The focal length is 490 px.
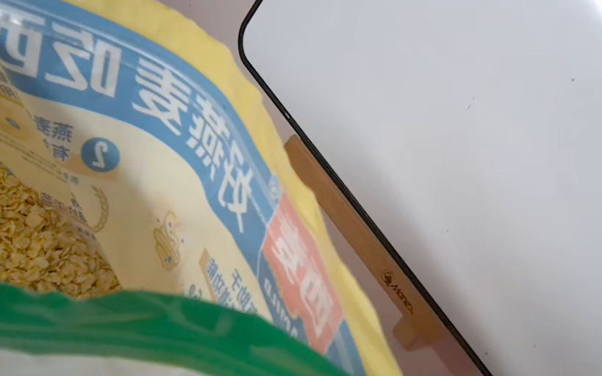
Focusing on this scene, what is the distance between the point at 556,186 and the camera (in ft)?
1.033

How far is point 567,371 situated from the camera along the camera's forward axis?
0.313m

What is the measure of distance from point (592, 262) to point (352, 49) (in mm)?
228

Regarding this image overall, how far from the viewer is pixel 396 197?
37.9 cm

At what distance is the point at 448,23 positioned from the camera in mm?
352

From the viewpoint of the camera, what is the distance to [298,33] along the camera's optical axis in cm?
42.3

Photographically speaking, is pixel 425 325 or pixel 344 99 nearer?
pixel 425 325

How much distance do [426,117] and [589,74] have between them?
0.110 m

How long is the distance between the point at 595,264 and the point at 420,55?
0.183m

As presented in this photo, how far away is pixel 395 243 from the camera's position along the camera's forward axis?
381mm

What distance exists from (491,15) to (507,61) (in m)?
0.032

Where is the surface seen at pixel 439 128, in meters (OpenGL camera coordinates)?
(0.104, 0.040, -0.358)

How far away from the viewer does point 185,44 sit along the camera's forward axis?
15.3 cm

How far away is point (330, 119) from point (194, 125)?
0.854 feet

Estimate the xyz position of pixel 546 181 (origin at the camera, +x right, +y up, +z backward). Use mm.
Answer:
(166, 4, -318)

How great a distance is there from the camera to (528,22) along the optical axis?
32.2 cm

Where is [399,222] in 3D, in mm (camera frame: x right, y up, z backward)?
(78, -26, -378)

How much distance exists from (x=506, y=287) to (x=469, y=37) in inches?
6.53

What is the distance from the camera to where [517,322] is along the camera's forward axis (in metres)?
0.330
